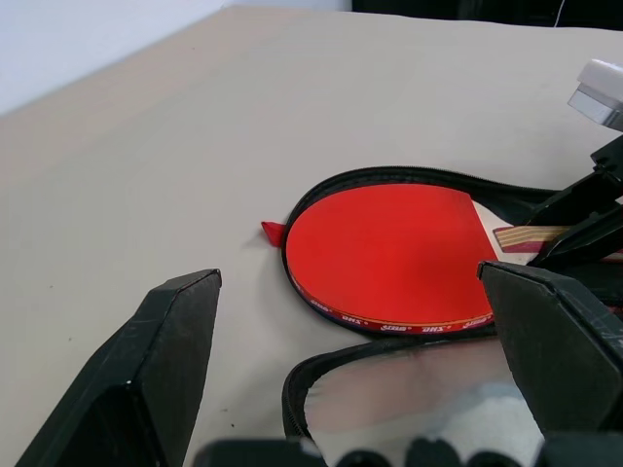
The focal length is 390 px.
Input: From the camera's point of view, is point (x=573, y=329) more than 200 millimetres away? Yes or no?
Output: No.
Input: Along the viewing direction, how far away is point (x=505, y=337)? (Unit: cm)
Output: Close to 9.2 centimetres.
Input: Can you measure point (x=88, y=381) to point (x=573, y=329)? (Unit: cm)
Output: The distance is about 8.1 centimetres.
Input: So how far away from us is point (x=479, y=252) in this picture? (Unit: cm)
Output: I'd estimate 24.6 centimetres.
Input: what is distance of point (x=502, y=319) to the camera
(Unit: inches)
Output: Estimated at 3.7 inches.
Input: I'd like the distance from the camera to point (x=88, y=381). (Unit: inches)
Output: Estimated at 2.3 inches.
